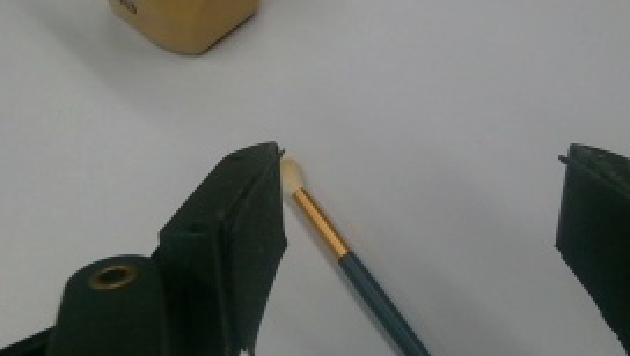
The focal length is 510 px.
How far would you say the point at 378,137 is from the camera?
9.01 inches

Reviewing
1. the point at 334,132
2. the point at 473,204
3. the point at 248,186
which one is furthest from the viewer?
the point at 334,132

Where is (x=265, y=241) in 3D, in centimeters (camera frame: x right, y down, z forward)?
(-0.8, 1.1, 9.0)

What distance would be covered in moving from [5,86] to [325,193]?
0.169 meters

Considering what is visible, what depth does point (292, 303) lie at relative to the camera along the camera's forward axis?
0.194 m

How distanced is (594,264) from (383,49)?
19.1 centimetres

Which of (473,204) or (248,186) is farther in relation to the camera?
(473,204)

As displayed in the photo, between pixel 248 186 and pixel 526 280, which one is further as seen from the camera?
pixel 526 280

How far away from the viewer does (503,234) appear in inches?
7.83

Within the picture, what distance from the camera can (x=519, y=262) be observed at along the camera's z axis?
0.192 m

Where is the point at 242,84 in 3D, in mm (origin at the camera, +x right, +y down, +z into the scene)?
(-35, -46, 252)

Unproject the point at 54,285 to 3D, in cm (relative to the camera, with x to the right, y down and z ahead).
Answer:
(-9.9, 4.1, 20.8)

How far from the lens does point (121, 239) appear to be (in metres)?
0.216

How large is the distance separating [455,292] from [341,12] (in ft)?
0.533

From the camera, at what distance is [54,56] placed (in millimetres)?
272

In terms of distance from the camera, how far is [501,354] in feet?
0.578

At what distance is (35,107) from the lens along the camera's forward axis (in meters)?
0.255

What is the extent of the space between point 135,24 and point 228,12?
0.148 ft

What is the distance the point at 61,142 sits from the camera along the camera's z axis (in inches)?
9.58

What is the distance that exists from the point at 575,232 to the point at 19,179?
22.8 centimetres

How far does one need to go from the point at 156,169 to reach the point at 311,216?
7.5cm

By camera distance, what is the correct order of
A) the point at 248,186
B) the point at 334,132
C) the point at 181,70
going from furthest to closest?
the point at 181,70 → the point at 334,132 → the point at 248,186
